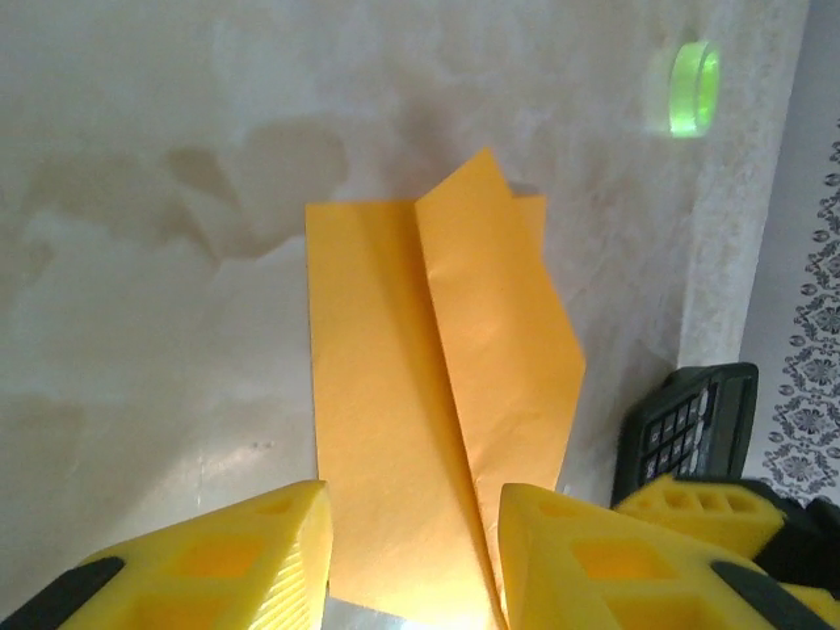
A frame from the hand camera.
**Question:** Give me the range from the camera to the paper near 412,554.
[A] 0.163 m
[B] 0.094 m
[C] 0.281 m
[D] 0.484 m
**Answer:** A

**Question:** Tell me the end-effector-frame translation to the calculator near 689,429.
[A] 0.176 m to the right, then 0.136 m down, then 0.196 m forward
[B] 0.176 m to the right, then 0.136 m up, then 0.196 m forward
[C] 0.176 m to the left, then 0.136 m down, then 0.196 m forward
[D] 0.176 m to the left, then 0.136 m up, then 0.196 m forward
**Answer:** A

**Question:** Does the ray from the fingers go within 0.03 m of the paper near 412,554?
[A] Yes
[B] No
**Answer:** B

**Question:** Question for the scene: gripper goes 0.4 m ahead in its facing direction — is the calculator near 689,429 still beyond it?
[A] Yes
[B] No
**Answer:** B

